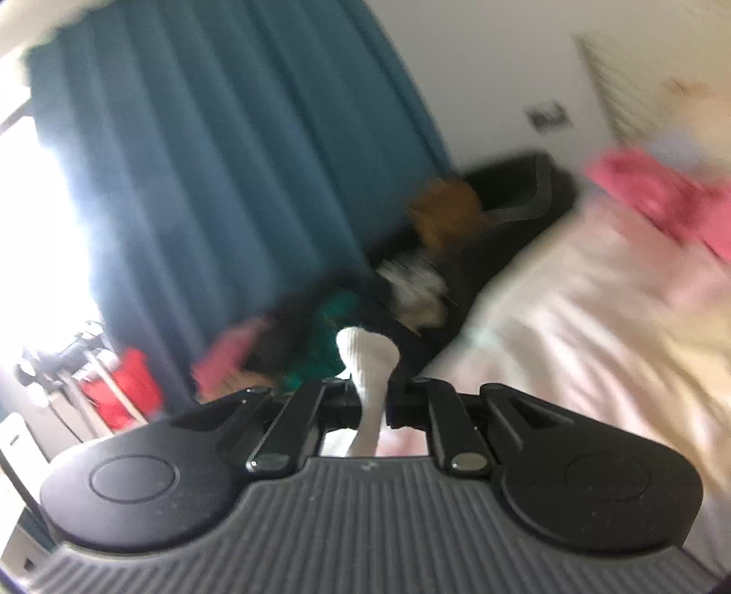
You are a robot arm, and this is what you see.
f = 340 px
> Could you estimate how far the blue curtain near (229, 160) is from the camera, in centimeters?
Roughly 123.1 cm from the viewpoint.
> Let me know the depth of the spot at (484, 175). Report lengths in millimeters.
The camera is 1368 mm from the spot at (484, 175).
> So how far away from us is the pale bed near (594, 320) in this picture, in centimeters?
Around 36.4 cm.
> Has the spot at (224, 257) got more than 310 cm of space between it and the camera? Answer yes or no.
no
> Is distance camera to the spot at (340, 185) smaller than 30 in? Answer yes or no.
no
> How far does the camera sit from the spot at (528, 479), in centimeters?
It's about 5.0 cm away.
